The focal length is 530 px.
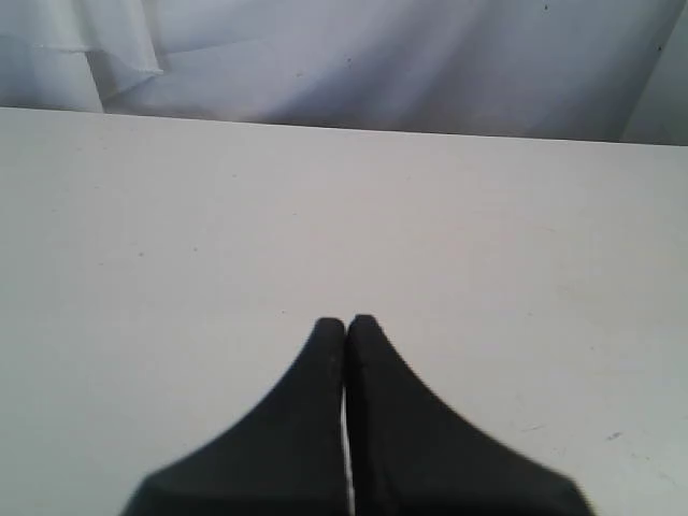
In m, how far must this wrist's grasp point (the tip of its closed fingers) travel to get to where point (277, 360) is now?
0.24

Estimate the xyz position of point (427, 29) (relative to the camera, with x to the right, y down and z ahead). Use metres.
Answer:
(0.122, -0.292, 0.760)

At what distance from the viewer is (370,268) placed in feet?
1.44

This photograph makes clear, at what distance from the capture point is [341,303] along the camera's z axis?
401 millimetres

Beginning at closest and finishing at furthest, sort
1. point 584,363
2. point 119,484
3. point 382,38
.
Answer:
point 119,484, point 584,363, point 382,38

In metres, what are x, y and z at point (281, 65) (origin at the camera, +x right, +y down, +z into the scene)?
(-0.089, -0.248, 0.779)

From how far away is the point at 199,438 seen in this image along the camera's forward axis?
11.83 inches

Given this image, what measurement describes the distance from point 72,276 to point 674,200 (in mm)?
594

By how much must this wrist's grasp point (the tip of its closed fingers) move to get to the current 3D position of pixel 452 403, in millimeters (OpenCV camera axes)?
(67, 73, 210)

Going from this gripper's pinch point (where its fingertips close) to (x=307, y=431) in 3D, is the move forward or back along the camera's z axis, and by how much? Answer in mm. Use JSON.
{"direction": "back", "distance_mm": 50}

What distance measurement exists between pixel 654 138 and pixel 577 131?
0.366 feet

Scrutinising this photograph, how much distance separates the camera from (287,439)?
68 mm

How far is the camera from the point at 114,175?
1.806 feet

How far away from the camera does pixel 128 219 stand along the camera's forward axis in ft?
1.58

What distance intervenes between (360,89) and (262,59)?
0.15m

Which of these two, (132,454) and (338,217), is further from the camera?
(338,217)

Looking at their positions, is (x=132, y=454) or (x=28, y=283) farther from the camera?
(x=28, y=283)

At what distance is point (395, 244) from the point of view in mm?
473

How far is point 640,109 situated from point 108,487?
0.89 metres

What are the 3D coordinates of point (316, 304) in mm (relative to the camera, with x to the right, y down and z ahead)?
(-19, 53, 398)

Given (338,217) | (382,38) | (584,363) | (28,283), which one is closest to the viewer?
(584,363)

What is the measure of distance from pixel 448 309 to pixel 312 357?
1.059 ft

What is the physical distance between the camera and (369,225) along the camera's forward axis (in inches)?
19.58

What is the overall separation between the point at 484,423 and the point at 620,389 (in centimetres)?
10.1

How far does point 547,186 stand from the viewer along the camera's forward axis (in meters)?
0.59

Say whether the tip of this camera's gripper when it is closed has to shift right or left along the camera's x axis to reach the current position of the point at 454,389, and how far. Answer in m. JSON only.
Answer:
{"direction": "right", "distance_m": 0.070}

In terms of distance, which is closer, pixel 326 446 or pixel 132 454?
pixel 326 446
